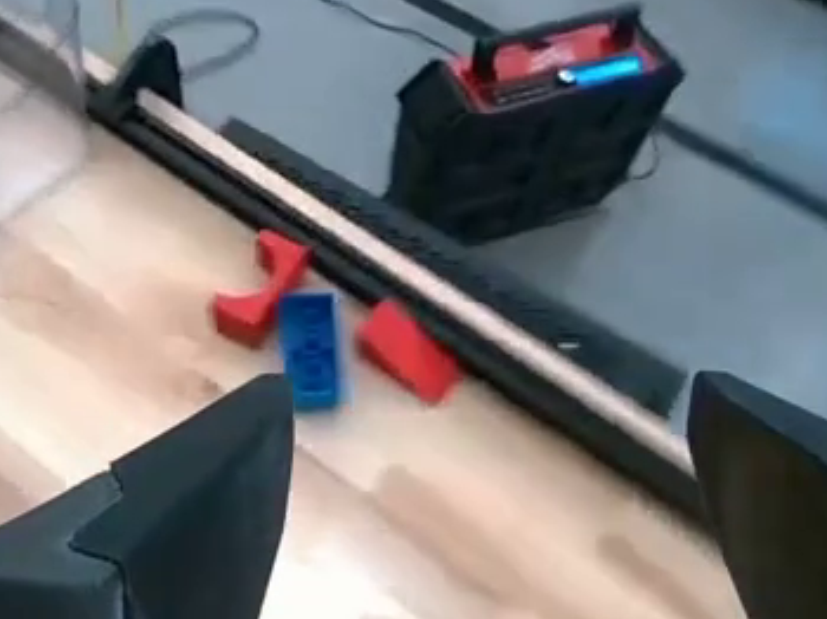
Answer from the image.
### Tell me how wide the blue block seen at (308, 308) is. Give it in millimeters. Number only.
32

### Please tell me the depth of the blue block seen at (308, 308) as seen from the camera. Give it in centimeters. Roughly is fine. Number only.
44

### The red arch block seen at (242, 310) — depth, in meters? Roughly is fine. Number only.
0.42

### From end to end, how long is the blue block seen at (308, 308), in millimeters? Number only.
68

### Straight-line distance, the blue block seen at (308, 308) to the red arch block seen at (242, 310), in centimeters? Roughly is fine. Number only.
4

